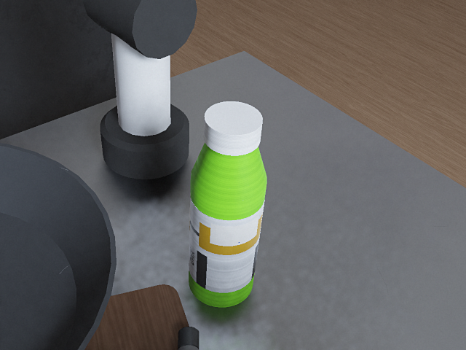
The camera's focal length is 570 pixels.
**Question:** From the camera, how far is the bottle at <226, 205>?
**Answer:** about 30.2 centimetres

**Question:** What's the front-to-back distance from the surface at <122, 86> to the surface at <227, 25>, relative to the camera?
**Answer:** about 191.5 centimetres

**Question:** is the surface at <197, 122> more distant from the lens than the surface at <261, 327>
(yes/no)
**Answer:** yes

